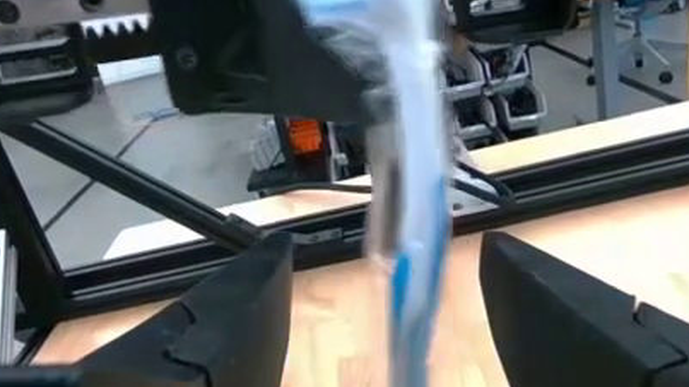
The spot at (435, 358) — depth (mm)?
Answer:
Around 382 millimeters.
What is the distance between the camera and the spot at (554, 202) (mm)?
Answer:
Roughly 503 millimeters.
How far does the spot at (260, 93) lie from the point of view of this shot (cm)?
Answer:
The spot at (260, 93) sits about 12.7 centimeters away.
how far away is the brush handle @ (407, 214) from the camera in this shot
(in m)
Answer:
Looks like 0.084 meters.
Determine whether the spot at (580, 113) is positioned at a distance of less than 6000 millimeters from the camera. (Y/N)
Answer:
Y
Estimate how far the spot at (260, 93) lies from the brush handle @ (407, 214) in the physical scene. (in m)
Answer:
roughly 0.059 meters
